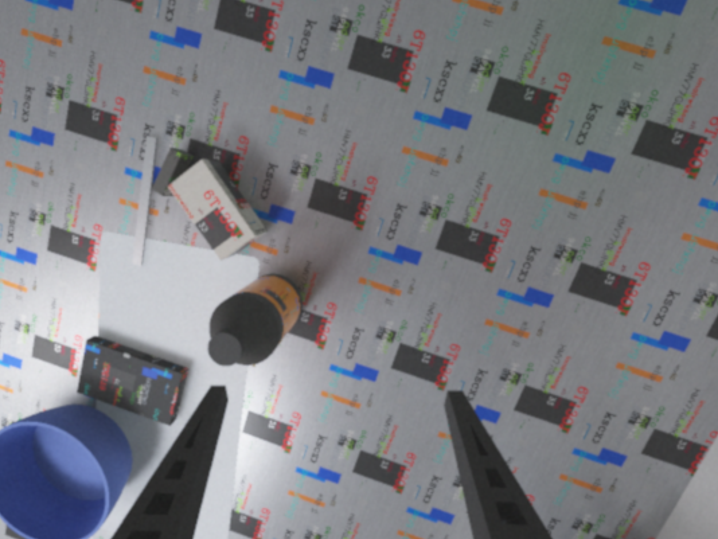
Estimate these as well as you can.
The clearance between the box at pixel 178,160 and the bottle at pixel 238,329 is 137mm.
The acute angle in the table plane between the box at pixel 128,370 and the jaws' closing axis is 16 degrees.
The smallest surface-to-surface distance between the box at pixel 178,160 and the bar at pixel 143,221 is 16mm.
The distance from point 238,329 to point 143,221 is 234mm.
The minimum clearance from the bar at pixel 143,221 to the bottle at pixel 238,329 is 137mm.
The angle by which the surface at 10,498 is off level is 82 degrees.
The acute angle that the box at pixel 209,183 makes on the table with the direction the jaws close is 55 degrees.
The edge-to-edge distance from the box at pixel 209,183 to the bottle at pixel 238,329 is 38mm.
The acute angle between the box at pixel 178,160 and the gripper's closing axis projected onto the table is 61 degrees.
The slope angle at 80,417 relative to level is 78 degrees.
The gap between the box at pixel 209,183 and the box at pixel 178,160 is 10mm.
